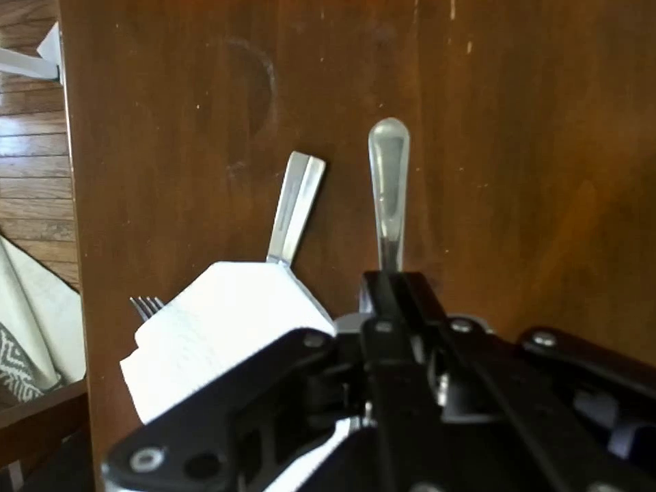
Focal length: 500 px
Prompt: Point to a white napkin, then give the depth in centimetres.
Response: (233, 313), 26.1 centimeters

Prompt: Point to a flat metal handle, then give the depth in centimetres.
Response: (294, 209), 25.0 centimeters

